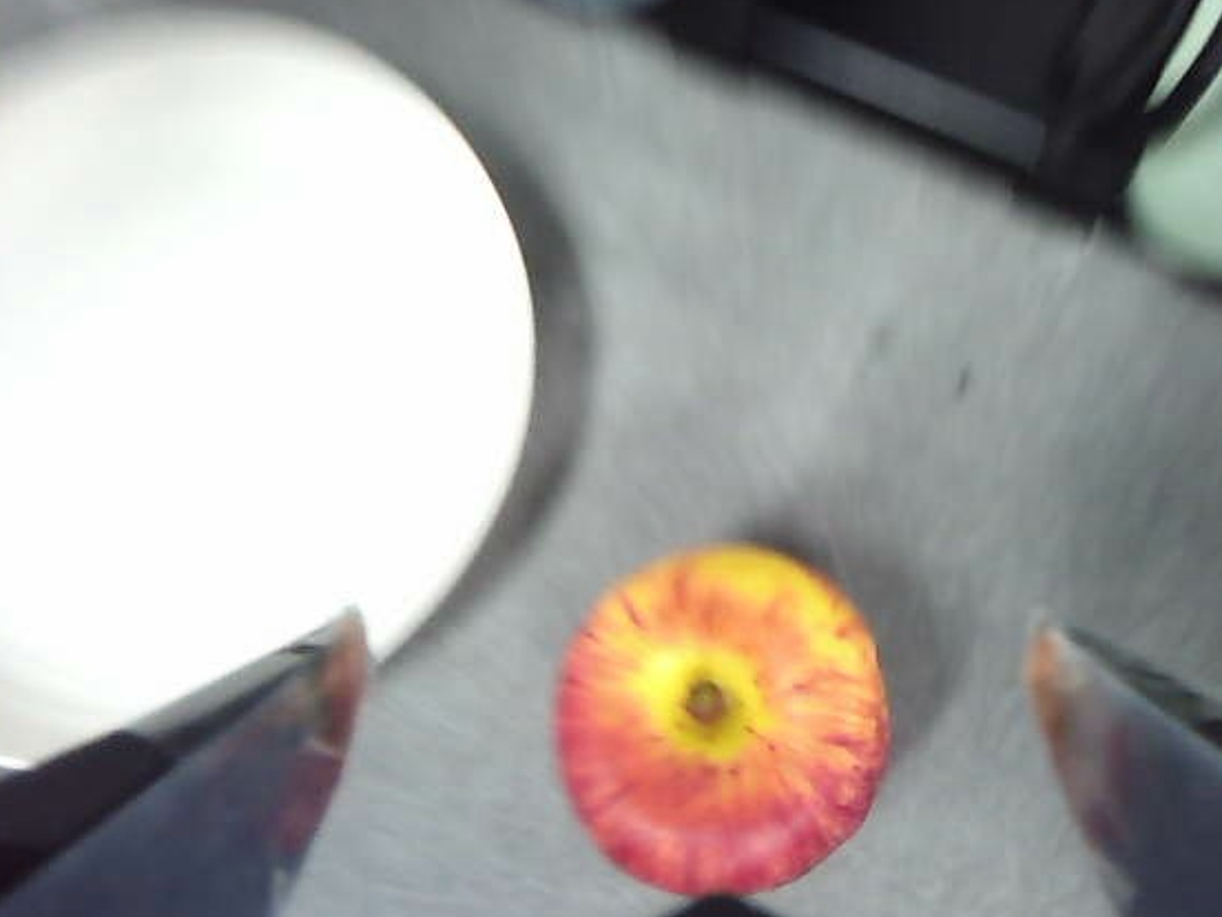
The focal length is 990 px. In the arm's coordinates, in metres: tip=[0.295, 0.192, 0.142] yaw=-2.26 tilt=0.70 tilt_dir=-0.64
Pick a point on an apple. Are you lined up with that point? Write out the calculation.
Apple: at (722, 716)
Spot straight below the gripper: (712, 684)
Gap right in the picture: about 0.002 m
Gap up in the picture: about -0.006 m
Picture right, in the arm's axes = (cos(yaw), sin(yaw)) = (cos(-2.26), sin(-2.26)) = (-0.636, -0.772)
Picture up, in the arm's axes = (-sin(yaw), cos(yaw)) = (0.772, -0.636)
Move = gap right * picture right + gap up * picture up = 0.002 * (-0.636, -0.772) + (-0.006) * (0.772, -0.636) = (-0.006, 0.002) m
Goal = tip + move = (0.295, 0.192) + (-0.006, 0.002) = (0.289, 0.194) m
Distance to move = sqrt((-0.006)^2 + 0.002^2) = 0.006 m
Lined up (within 0.02 m)? 0.006 < 0.02, so yes
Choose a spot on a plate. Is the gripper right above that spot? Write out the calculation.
Plate: at (224, 362)
Spot straight below the gripper: (712, 684)
Gap right in the picture: about -0.137 m
Gap up in the picture: about 0.093 m
Picture right, in the arm's axes = (cos(yaw), sin(yaw)) = (cos(-2.26), sin(-2.26)) = (-0.636, -0.772)
Picture up, in the arm's axes = (-sin(yaw), cos(yaw)) = (0.772, -0.636)
Move = gap right * picture right + gap up * picture up = -0.137 * (-0.636, -0.772) + 0.093 * (0.772, -0.636) = (0.159, 0.047) m
Goal = tip + move = (0.295, 0.192) + (0.159, 0.047) = (0.454, 0.239) m
Distance to move = sqrt(0.159^2 + 0.047^2) = 0.166 m
Lined up (within 0.02 m)? 0.166 >= 0.02, so no
